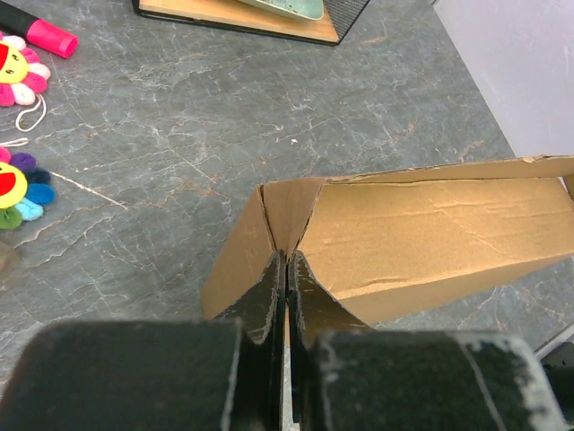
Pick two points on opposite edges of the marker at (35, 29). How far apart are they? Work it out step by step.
Actual span ≈ 2.2 cm
Edges: (29, 42), (40, 20)
Apparent span = √((40 − 29)² + (42 − 20)²) = 25 px
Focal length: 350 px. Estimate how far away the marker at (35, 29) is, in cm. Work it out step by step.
Distance = focal length × actual span / apparent span = 350 × 2.2 / 25 = 30.8 cm
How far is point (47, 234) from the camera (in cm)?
27.5
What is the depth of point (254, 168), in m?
0.39
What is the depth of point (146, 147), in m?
0.34
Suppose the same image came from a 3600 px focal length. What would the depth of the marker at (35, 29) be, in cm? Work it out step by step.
Distance = focal length × actual span / apparent span = 3600 × 2.2 / 25 = 316.8 cm
